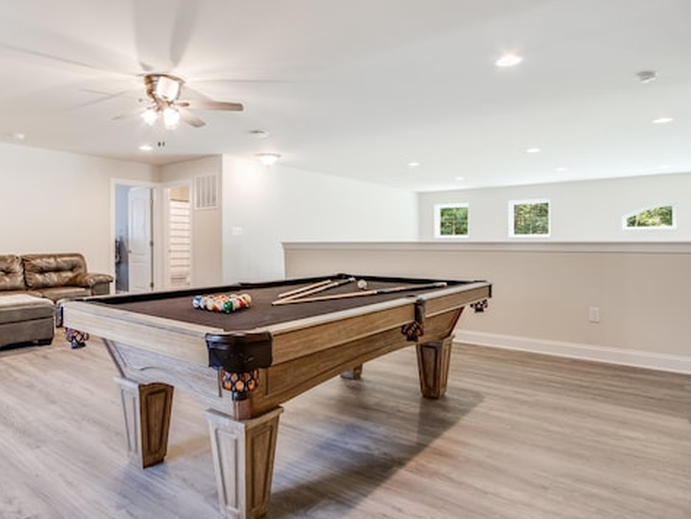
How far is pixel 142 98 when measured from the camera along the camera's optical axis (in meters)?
3.77

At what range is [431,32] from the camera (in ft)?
9.04

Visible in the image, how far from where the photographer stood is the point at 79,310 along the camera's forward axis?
1.99 meters

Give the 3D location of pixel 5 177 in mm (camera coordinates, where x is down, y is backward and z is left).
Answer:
(-1050, -5471, 4374)

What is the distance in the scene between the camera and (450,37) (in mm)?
2823

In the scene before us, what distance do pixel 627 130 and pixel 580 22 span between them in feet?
10.7

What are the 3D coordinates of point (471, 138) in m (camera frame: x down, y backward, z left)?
(-1.47, -5.64, -1.50)

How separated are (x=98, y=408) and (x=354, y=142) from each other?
4162mm

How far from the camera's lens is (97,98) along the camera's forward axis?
3.73 metres

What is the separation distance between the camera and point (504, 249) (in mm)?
4739

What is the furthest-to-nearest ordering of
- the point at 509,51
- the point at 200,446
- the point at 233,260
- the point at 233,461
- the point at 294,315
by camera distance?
1. the point at 233,260
2. the point at 509,51
3. the point at 200,446
4. the point at 294,315
5. the point at 233,461

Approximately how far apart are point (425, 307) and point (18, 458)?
2.18m

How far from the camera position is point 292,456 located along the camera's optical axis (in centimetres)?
230

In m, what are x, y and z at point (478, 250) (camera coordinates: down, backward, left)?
(-0.09, -4.89, -1.37)

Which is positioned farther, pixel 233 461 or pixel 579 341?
pixel 579 341

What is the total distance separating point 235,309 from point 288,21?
1.64 meters

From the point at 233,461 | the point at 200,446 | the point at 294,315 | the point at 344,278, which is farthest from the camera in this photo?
the point at 344,278

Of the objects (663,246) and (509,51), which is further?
(663,246)

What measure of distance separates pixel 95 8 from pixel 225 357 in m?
2.09

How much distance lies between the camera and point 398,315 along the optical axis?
2240mm

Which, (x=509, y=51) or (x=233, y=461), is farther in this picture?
(x=509, y=51)

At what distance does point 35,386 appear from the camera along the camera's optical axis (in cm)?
318

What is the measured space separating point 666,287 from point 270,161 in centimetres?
466
